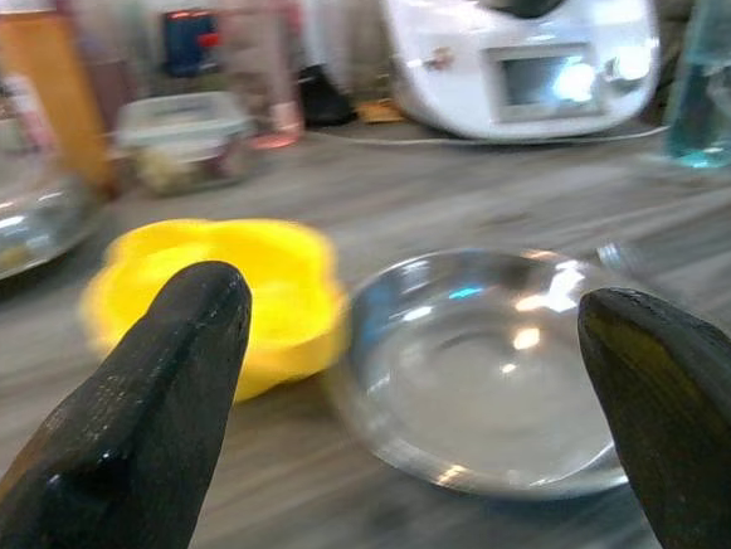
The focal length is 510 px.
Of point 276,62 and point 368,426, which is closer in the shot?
point 368,426

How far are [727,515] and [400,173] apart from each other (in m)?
0.442

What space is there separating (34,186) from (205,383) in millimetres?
347

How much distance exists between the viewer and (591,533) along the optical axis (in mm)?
177

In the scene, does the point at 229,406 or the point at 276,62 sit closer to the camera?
the point at 229,406

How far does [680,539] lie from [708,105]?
0.484 metres

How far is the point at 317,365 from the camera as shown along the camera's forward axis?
0.660 ft

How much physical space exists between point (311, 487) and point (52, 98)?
372mm

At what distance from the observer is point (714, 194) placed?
41.3cm

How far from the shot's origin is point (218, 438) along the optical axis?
8.6 cm

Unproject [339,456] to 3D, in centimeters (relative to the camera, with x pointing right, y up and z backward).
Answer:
(-1.1, -7.5, -21.2)

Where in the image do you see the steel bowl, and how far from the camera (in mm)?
(481, 382), 239 mm

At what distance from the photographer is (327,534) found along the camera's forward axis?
0.185 metres

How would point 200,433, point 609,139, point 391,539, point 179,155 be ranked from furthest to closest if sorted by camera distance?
point 609,139, point 179,155, point 391,539, point 200,433

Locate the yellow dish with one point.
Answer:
[278, 296]

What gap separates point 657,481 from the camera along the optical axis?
7.6cm

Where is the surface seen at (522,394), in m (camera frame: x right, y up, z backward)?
(0.072, -0.055, -0.231)

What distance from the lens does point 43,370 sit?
0.270 metres

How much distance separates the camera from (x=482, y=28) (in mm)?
518
